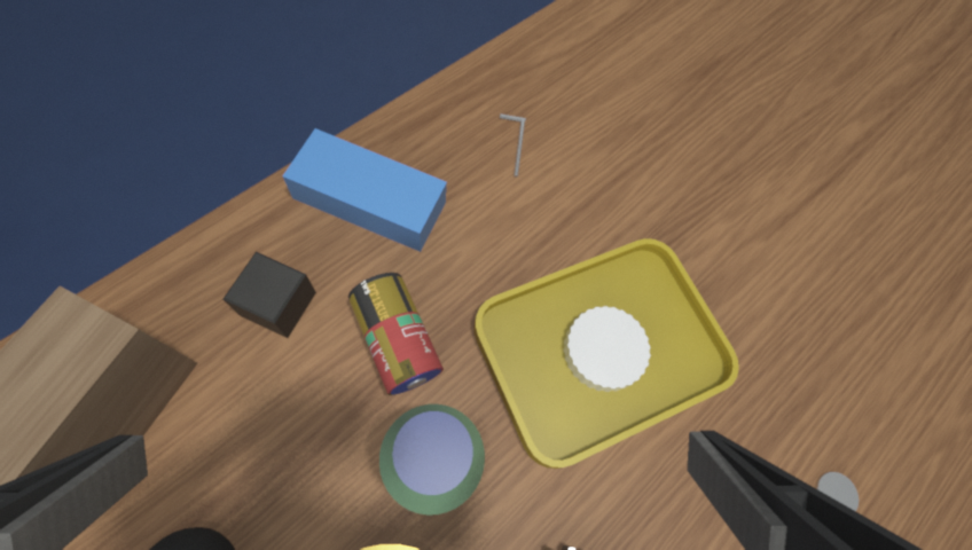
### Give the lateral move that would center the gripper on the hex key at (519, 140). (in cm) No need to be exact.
4 cm to the right

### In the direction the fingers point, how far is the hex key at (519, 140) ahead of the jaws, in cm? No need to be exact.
29 cm

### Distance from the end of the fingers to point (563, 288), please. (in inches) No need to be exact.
9 in

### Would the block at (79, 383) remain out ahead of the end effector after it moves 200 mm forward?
nope

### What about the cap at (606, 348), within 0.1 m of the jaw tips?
nope

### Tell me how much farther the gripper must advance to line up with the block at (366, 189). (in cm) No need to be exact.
23 cm

